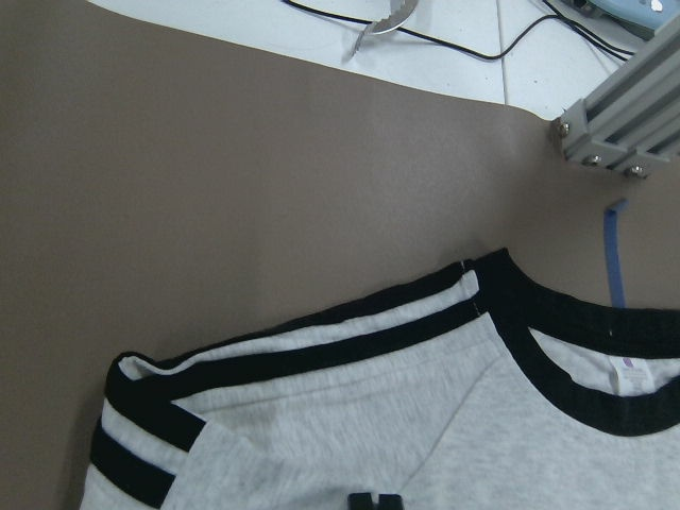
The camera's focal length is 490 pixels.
Input: For this image, determine the depth of the spot at pixel (543, 459). Measure in millimetres.
Output: around 247 millimetres
Input: Would you say the spot at pixel (596, 387) or the spot at pixel (67, 317) is farther from the camera?
Output: the spot at pixel (596, 387)
Input: which of the spot at pixel (122, 464) and the striped shoulder @ (320, 339) does the camera see from farther away
Output: the striped shoulder @ (320, 339)
Input: Depth of the spot at pixel (132, 298) from the viewer, in millimetres?
Output: around 222 millimetres
Input: If I'm looking through this camera, how far away is the spot at pixel (239, 363), in millimetres?
Output: around 218 millimetres
Input: Straight-line distance, the spot at pixel (596, 387) to the striped shoulder @ (320, 339), in millimetres?
Output: around 158 millimetres
Input: At what distance from the camera does the spot at pixel (549, 89) appear, in millimetres?
Output: around 500 millimetres
